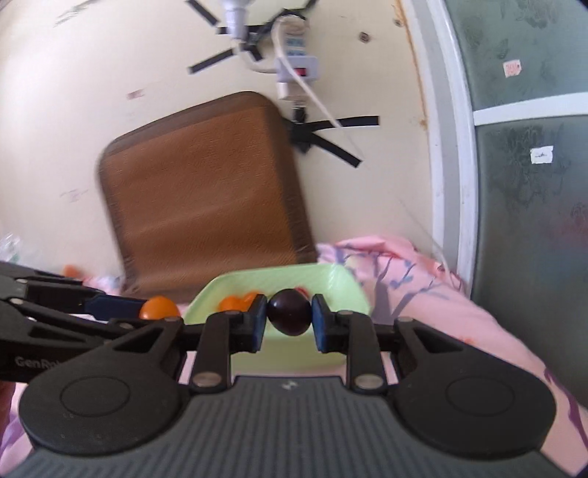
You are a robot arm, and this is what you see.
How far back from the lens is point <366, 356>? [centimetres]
about 6.8cm

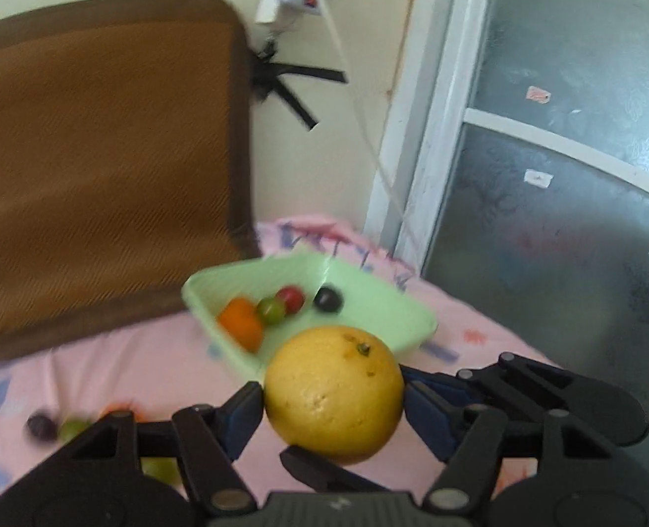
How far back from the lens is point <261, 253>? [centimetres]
about 46.9cm

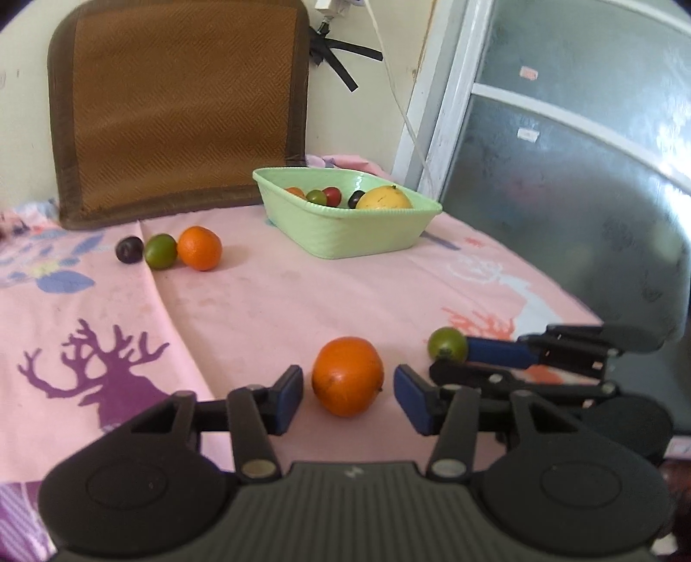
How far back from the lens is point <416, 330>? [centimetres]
about 23.5cm

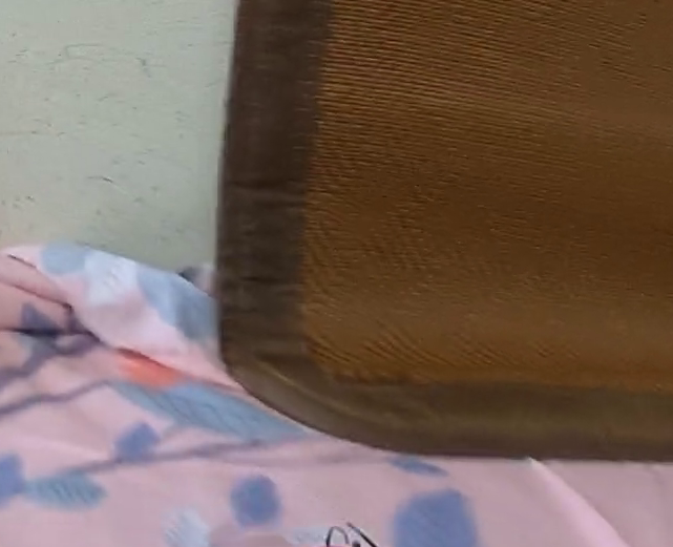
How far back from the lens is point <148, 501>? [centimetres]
about 21.6cm

